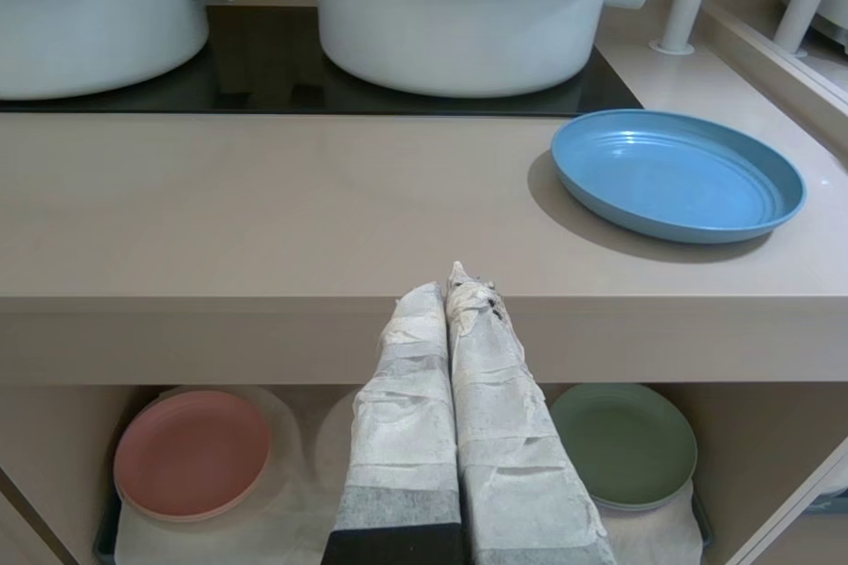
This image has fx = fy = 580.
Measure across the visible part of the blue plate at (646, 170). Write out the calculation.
Real size: about 19.1 cm
Opposite edges: (552, 149), (800, 206)
Size in pixels = sqrt((800 - 552)^2 + (206 - 149)^2) = 254 px
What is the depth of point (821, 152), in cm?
52.9
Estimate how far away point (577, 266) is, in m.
0.403
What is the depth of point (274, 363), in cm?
42.0
